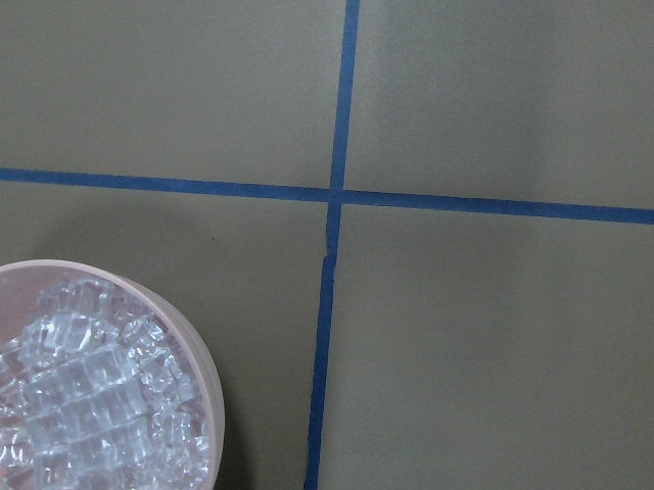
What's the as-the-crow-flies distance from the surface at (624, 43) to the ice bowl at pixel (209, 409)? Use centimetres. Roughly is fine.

36 cm.

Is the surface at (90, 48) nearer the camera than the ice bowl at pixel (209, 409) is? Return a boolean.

False

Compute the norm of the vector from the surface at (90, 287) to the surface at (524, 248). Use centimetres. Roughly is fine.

29 cm.

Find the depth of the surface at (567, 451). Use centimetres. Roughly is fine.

32 cm.

